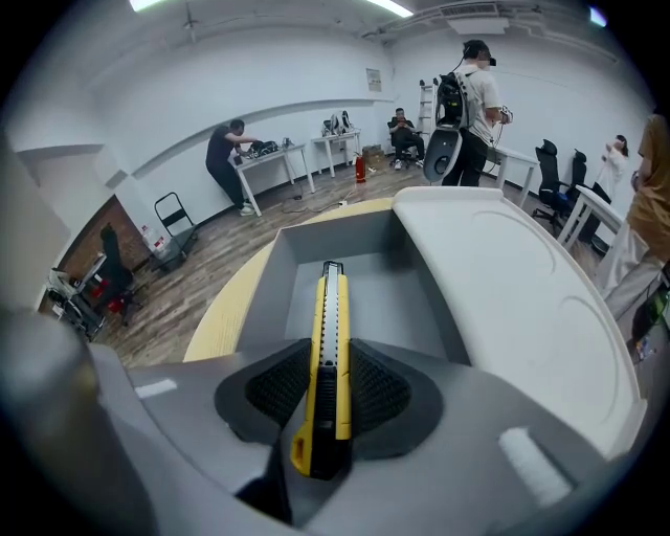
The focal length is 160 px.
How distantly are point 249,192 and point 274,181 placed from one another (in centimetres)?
85.0

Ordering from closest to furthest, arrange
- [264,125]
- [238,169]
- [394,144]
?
[238,169] < [264,125] < [394,144]

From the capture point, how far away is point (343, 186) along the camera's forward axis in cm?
209.1

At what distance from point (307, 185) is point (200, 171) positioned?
1712 millimetres

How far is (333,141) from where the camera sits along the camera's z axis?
2.21 m

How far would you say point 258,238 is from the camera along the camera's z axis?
162.8 centimetres

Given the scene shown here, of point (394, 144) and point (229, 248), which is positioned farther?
point (394, 144)

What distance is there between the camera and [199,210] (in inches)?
82.06

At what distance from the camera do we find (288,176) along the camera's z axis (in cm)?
257.3

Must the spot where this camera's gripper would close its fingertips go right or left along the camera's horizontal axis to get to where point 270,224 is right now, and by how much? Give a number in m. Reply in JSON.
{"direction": "left", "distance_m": 0.726}

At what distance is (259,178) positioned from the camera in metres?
2.33

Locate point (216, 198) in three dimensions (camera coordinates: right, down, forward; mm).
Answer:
(-1903, -1058, 2135)

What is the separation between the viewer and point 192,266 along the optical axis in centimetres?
155.0

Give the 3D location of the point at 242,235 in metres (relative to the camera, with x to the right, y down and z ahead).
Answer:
(-1.097, -0.341, 1.755)

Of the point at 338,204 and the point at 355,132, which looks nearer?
the point at 338,204

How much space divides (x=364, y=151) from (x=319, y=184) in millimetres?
1266

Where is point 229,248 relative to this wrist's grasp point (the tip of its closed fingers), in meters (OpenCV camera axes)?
(-1.165, -0.217, 1.507)

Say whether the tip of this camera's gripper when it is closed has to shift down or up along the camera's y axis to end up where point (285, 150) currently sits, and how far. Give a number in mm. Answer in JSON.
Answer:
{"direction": "up", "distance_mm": 1429}

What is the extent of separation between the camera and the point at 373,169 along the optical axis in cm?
244.1

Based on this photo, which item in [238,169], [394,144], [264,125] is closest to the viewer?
[238,169]

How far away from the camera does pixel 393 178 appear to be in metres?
2.04

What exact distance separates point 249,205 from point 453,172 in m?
2.47

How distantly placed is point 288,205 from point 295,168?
1.02m

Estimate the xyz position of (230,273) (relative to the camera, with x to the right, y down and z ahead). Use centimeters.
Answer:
(-95.2, 10.1, 132.8)

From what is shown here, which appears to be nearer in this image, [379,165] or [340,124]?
[340,124]

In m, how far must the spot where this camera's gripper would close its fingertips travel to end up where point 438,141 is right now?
1.49

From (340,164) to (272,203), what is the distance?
163.0 centimetres
